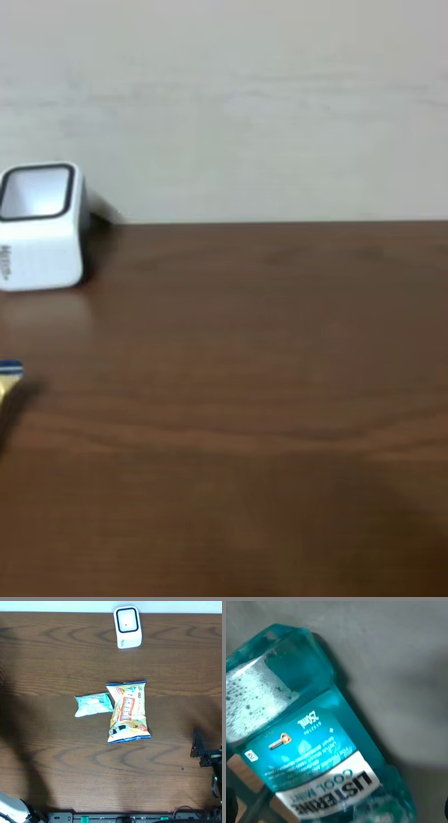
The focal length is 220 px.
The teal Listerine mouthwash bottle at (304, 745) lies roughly 3cm from the fingertips.
